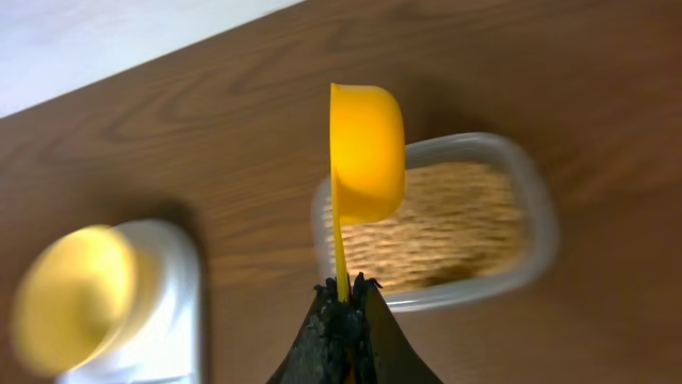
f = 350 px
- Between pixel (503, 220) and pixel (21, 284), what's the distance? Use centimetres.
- Best guess: 55.3 cm.
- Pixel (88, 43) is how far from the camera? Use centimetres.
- Somewhere near 46.1 cm.
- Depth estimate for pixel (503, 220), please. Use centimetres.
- About 26.7 cm.
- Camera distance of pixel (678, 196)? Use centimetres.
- The depth is 27.8 cm.
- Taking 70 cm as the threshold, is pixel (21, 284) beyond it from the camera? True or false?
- false
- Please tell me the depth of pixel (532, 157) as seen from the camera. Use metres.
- That's 0.318 m.
